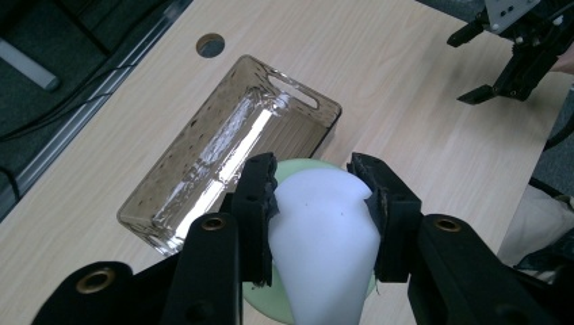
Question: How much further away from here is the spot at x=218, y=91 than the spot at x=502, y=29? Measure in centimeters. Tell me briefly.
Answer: 7.9 cm behind.

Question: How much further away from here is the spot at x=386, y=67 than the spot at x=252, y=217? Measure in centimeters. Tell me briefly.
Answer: 38.5 cm behind.

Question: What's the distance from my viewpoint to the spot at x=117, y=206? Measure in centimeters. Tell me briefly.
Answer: It's roughly 42.5 cm from the lens.

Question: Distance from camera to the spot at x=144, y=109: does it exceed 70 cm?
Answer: no

